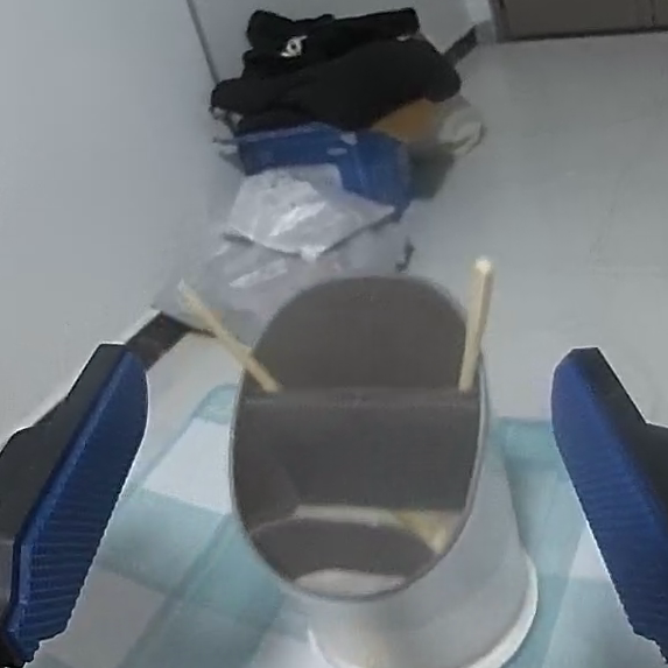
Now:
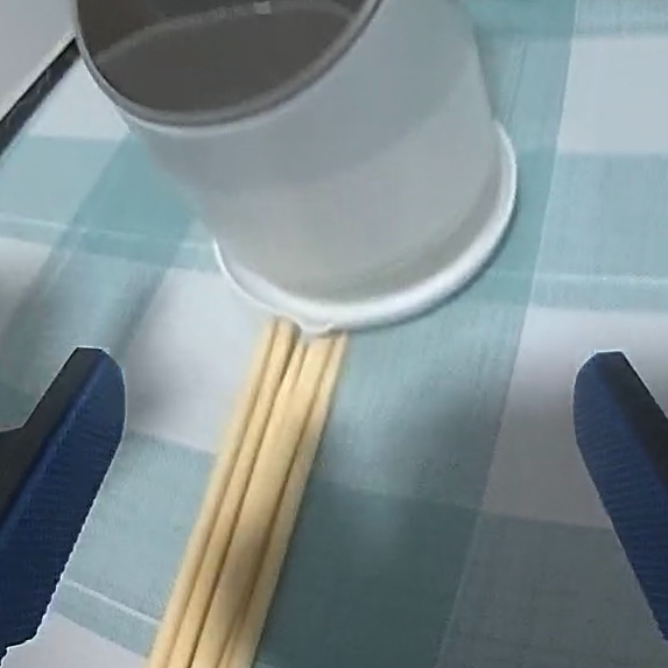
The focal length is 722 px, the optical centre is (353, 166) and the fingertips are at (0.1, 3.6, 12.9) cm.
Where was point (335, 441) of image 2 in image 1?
out of view
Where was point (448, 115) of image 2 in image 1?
[491, 585]
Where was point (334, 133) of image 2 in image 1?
[415, 608]
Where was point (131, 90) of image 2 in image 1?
[271, 558]
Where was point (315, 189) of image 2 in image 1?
[396, 632]
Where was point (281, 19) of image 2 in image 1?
[386, 534]
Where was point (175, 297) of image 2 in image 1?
[270, 651]
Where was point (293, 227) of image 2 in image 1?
[376, 646]
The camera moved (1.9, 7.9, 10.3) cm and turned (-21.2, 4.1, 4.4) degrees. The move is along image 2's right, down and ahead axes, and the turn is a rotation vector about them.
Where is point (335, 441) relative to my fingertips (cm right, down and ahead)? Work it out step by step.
In image 1: out of view, so can't triangulate
Estimated depth ≈ 21.7 cm
Right of the camera ≈ -0.6 cm
Down from the camera ≈ 8.7 cm
From the fingertips = (right, down, depth) − fingertips = (-0.6, 8.7, 21.7) − (0.1, 3.6, 12.9) = (-0.7, 5.1, 8.8) cm
Is that point where the fingertips would close? no
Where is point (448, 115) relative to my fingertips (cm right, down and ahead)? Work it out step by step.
In image 1: (491, 585)
Lens distortion: too large to triangulate
Estimated depth ≈ 20.7 cm
Right of the camera = (x − centre x) × depth / focal length = (448 − 353) × 20.7 / 722 = 2.7 cm
Down from the camera = (y − centre y) × depth / focal length = (115 − 166) × 20.7 / 722 = -1.5 cm
From the fingertips = (right, down, depth) − fingertips = (2.7, -1.5, 20.7) − (0.1, 3.6, 12.9) = (2.6, -5.1, 7.8) cm
Is that point where the fingertips would close? no
